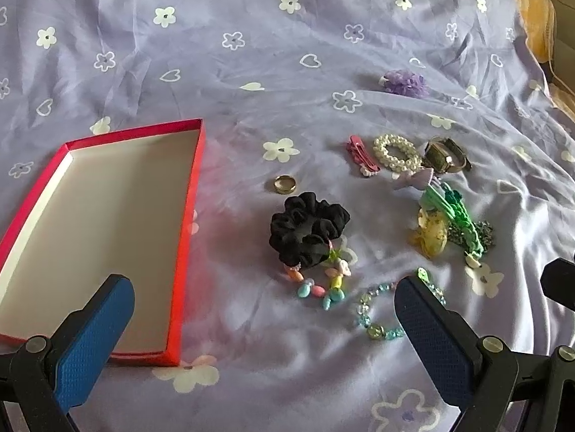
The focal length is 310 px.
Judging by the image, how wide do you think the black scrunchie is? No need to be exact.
5 cm

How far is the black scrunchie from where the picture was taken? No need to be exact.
23 cm

